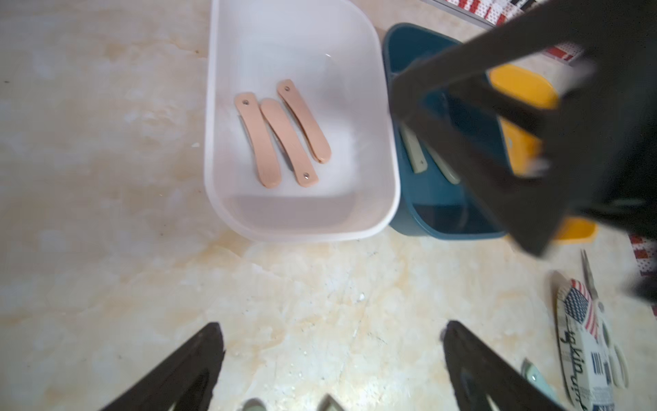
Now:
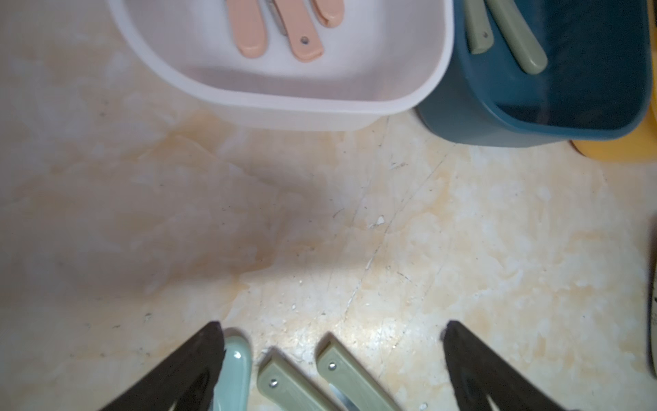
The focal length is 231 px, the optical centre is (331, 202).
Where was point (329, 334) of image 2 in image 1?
[327, 396]
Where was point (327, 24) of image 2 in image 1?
[320, 162]
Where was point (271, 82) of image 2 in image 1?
[282, 202]
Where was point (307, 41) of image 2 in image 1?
[307, 175]
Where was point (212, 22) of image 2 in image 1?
[243, 164]
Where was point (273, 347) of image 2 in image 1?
out of view
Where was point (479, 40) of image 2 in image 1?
[418, 166]
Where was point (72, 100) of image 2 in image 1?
[141, 226]
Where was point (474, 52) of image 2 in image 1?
[416, 172]
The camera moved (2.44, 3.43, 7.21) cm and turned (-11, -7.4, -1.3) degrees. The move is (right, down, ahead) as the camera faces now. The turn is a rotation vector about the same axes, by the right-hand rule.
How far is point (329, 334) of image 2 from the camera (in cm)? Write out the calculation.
Match in image 1: (327, 396)
Lens distortion: small, but non-square pixels can throw off triangulation
Depth ~ 17.1 cm
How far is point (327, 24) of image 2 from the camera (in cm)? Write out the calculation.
Match in image 1: (320, 162)
Lens distortion: small, but non-square pixels can throw off triangulation
Depth ~ 17.4 cm
